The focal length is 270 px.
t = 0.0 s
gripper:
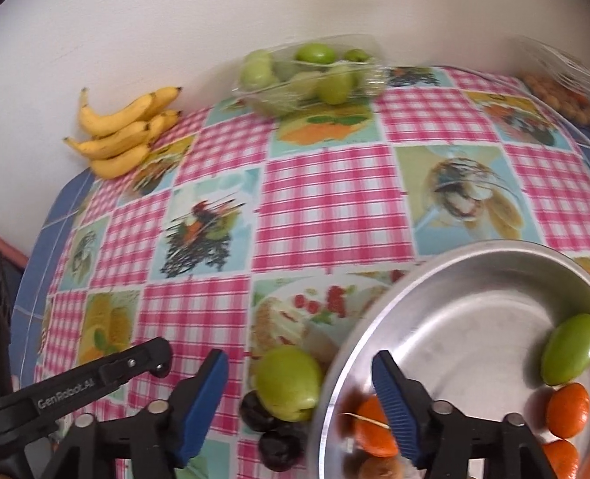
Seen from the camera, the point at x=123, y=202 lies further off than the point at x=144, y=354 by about 8 inches.
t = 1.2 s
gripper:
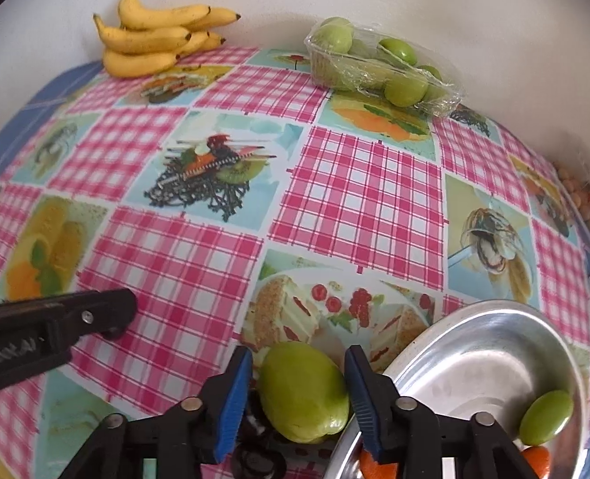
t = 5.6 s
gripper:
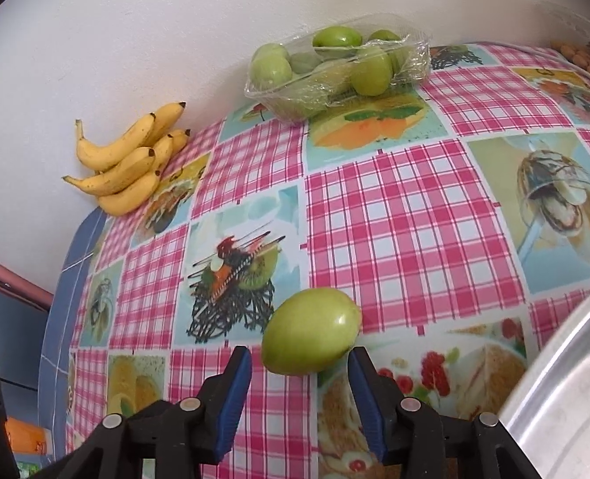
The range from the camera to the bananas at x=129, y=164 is 12 inches.
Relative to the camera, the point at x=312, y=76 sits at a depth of 8 inches.
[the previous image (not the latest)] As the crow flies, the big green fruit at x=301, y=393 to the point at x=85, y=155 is 12 inches.
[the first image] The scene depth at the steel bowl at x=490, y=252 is 5 inches.
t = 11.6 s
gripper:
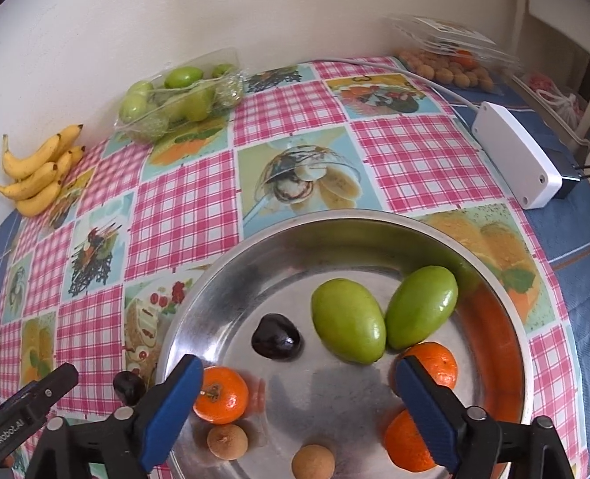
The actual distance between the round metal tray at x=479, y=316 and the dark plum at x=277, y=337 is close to 5 inches.
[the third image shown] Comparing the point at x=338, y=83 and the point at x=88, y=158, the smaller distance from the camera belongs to the point at x=338, y=83.
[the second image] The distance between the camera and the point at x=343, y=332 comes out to 6 inches.
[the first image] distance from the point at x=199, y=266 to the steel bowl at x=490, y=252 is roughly 9 inches
